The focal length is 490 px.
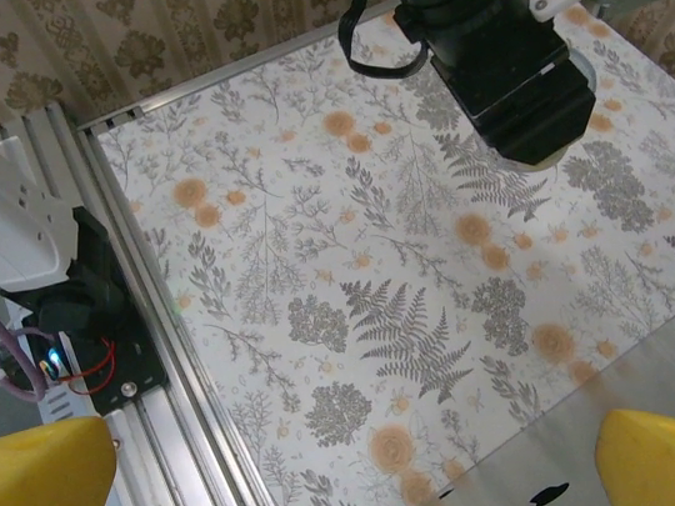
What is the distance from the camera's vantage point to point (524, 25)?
0.256 metres

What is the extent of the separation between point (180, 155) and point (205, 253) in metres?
0.142

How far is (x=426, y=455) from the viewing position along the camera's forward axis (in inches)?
17.52

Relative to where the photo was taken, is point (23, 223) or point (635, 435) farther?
point (23, 223)

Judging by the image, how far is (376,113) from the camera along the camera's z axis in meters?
0.627

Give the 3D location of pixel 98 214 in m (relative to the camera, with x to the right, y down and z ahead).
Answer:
(-0.275, -0.045, 0.566)

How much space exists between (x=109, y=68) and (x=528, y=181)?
0.559 meters

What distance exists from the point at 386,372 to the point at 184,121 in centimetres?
40.4

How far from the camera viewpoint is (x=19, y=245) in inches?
13.34

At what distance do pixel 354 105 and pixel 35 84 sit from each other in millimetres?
401

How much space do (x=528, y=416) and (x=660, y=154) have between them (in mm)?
378

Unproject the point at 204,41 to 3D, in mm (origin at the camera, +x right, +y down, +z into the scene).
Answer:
(-188, -299, 691)

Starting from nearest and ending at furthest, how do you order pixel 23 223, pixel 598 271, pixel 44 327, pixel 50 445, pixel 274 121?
pixel 50 445
pixel 23 223
pixel 44 327
pixel 598 271
pixel 274 121

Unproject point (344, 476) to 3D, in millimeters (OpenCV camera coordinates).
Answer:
(6, 202, 439)

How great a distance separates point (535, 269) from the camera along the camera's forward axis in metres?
0.525

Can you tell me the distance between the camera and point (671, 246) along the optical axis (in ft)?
1.746

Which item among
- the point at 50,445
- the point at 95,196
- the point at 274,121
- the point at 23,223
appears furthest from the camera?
the point at 274,121

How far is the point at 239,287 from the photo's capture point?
1.717ft

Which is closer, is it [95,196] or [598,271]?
[598,271]

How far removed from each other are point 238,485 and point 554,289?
370mm

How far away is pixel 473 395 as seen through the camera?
46.7cm

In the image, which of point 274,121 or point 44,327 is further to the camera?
point 274,121

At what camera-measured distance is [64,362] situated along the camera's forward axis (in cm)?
48.3
